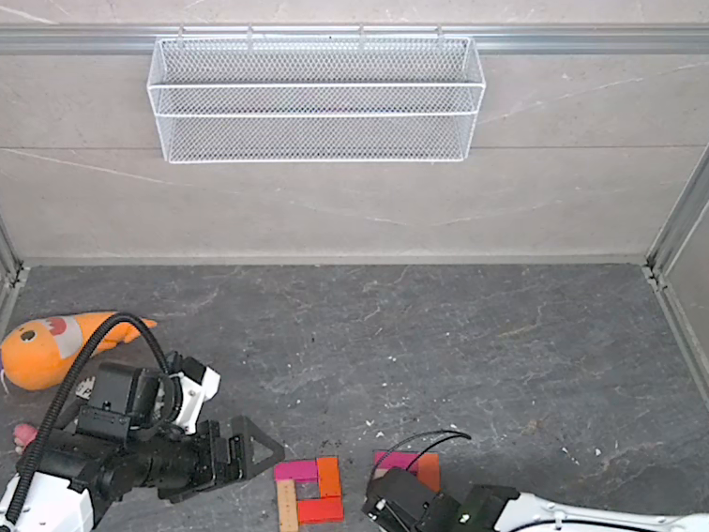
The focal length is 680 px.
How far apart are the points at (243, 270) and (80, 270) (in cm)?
29.1
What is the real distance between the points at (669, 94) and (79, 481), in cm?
98.0
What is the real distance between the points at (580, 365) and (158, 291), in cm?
71.4
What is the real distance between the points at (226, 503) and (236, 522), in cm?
3.3
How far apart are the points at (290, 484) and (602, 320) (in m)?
0.608
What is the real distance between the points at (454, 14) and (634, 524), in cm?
69.7
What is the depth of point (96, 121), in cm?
104.5
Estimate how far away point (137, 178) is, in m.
1.133
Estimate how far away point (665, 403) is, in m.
1.051
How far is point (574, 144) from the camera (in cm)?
108.9
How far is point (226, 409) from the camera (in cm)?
103.8
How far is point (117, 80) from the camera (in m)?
1.000
